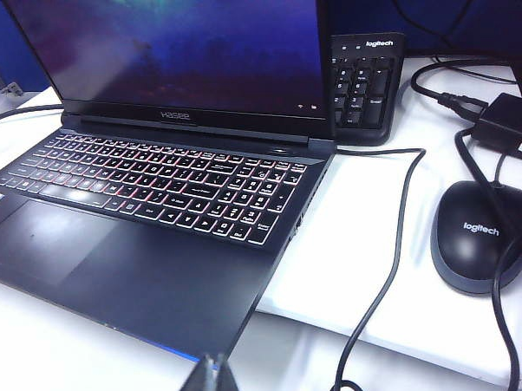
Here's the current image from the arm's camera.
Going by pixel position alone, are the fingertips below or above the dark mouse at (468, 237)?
below
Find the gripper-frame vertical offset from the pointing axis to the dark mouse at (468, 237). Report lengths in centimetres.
6.5 centimetres down
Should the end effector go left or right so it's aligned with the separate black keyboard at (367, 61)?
right
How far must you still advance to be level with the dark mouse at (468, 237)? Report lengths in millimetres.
approx. 142 millimetres
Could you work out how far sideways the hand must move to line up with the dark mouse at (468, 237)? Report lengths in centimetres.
14.3 centimetres to the right
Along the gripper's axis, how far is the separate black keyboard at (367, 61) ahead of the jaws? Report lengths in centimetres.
approx. 39.5 centimetres
